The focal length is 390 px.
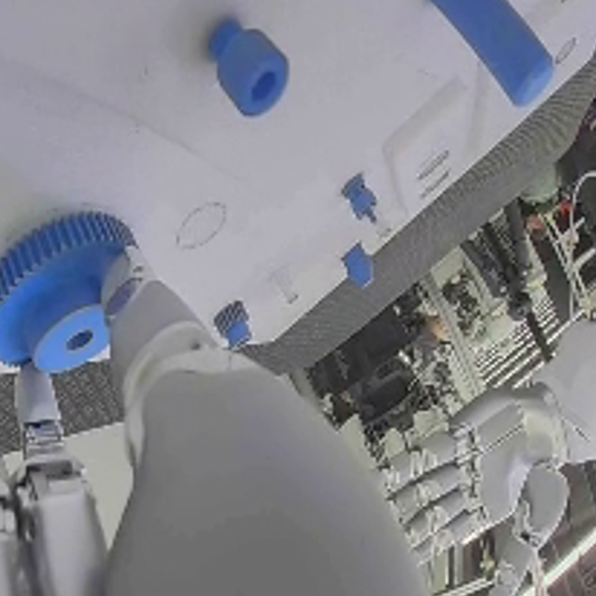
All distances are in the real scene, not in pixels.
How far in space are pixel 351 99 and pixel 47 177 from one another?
0.400ft

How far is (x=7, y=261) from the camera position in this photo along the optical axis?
3.71 inches

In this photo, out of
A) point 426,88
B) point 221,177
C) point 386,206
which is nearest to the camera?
point 221,177

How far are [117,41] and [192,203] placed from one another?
0.247 ft

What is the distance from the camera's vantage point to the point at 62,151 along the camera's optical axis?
9.0cm

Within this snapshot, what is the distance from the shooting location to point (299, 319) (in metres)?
0.427

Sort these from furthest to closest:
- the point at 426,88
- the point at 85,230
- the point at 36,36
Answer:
the point at 426,88, the point at 85,230, the point at 36,36

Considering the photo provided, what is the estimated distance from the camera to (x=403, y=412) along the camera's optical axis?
75.13 inches

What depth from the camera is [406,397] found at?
73.90 inches

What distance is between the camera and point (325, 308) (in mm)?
456

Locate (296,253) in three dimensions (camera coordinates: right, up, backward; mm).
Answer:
(0, 24, -268)

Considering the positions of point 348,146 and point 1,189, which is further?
point 348,146

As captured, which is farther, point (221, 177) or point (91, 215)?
point (221, 177)

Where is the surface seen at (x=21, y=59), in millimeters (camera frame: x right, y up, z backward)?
(-50, 44, -64)

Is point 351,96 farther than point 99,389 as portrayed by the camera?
No

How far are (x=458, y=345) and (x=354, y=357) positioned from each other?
0.644 m

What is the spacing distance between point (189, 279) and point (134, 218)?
6.7 cm

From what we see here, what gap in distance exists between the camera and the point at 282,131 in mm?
152

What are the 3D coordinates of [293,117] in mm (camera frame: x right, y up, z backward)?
(1, 55, -150)

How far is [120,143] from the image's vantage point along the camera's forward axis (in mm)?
103

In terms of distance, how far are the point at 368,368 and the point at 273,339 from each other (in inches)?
61.44

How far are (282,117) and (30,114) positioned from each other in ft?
0.293

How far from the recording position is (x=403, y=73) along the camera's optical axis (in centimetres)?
17.6
